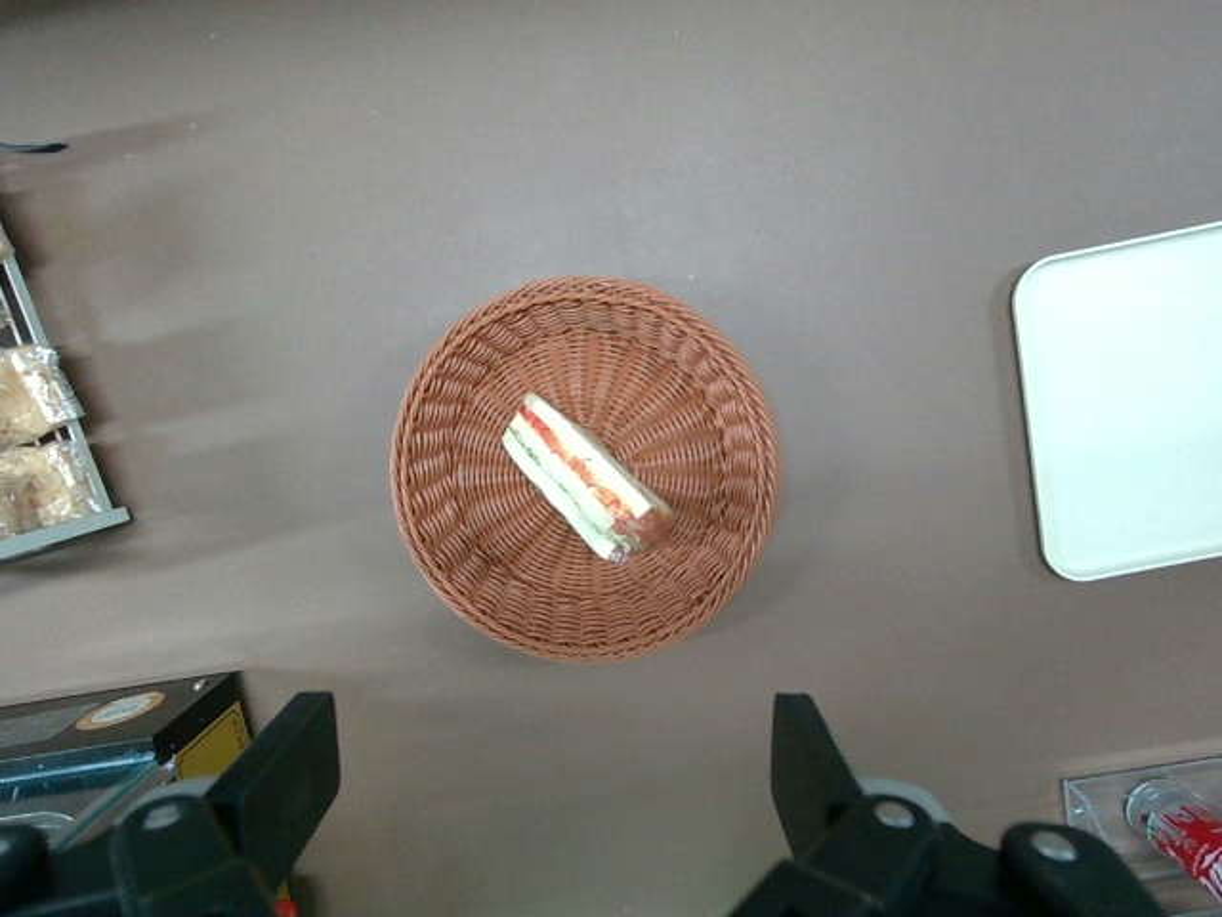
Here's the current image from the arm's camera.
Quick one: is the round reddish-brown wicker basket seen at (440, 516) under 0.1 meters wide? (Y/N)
N
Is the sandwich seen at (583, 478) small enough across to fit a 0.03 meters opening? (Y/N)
N
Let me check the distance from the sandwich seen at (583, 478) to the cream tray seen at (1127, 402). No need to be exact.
about 0.44 meters
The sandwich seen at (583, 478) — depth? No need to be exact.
about 0.52 meters
